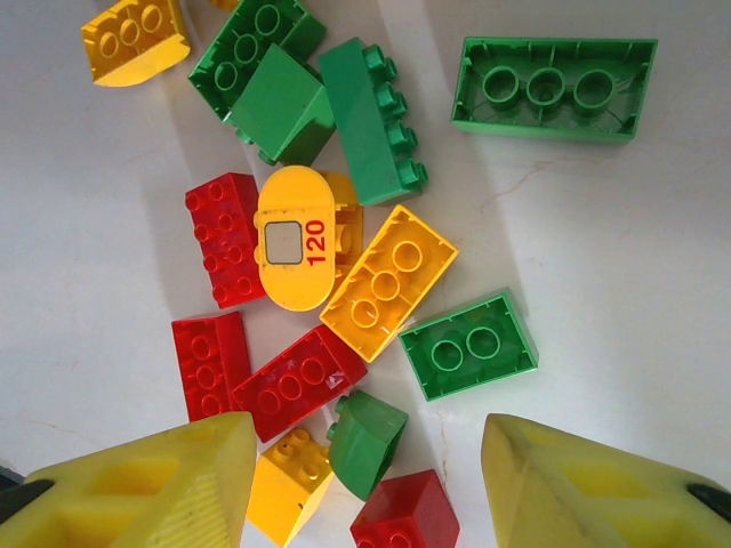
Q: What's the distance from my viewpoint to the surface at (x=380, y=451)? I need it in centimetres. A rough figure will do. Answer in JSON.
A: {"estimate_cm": 19}
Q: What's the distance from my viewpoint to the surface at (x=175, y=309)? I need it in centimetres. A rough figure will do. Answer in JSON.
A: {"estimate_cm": 27}
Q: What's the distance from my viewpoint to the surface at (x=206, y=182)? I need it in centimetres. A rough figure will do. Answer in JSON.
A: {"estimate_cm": 25}
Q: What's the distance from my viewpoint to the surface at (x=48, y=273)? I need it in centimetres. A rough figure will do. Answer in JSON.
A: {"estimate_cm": 31}
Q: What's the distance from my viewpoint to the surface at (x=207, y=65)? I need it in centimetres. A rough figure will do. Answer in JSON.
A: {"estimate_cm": 22}
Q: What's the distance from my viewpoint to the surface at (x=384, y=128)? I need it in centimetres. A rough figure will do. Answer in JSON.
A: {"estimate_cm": 17}
